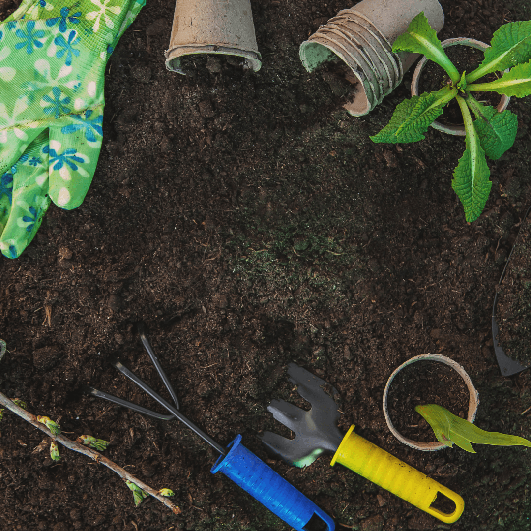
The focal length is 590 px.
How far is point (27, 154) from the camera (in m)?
0.453
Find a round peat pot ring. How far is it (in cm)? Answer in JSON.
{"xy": [439, 75], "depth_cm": 46.3}
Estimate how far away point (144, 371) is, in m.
0.461
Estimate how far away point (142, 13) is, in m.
0.462
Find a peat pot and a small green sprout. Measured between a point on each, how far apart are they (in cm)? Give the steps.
Peat pot: at (427, 390), depth ≈ 46.4 cm
Small green sprout: at (93, 442), depth ≈ 43.8 cm
Difference in the image plane ≈ 25.5 cm
Depth difference = 46.4 − 43.8 = 2.6 cm
Total distance = √(difference in the image plane² + depth difference²) = √(25.5² + 2.6²) = 25.6 cm
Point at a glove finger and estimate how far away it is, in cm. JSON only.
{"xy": [74, 158], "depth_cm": 44.9}
